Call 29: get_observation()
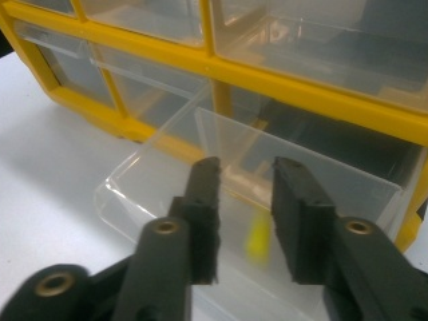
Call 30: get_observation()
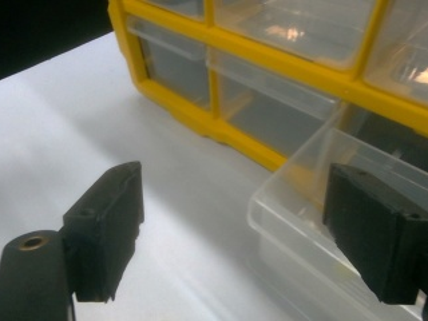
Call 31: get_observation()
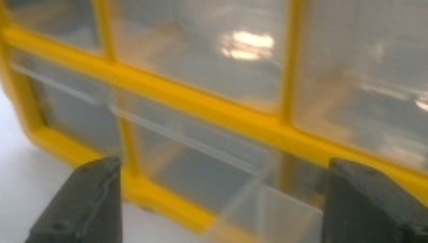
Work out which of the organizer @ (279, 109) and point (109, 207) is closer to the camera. point (109, 207)
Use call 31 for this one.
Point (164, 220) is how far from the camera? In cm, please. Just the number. 31.1
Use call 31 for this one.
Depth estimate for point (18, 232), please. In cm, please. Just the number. 30.4
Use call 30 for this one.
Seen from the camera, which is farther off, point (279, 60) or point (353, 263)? point (279, 60)
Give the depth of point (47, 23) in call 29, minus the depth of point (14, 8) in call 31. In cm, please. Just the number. -6.4
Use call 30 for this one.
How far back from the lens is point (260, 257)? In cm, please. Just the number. 22.6
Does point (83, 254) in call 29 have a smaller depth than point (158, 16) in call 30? Yep
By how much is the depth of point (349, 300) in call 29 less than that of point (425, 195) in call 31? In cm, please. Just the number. 10.5
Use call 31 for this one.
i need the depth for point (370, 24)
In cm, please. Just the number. 16.2
